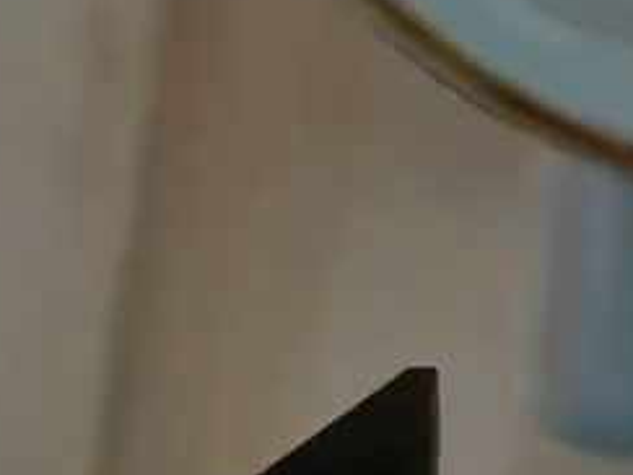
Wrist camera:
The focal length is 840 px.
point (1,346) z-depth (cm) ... 20.9
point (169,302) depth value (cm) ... 19.8
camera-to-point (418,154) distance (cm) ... 17.9
